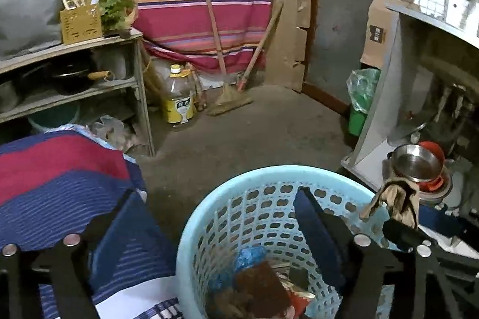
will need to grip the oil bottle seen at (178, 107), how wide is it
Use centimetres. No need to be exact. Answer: 13 centimetres.
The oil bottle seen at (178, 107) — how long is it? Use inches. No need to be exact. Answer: 13 inches.
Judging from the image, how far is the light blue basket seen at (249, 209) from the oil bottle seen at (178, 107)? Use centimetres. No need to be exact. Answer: 95 centimetres.
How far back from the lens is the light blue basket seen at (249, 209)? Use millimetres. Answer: 286 millimetres.
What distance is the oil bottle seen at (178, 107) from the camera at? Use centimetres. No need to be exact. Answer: 118 centimetres.
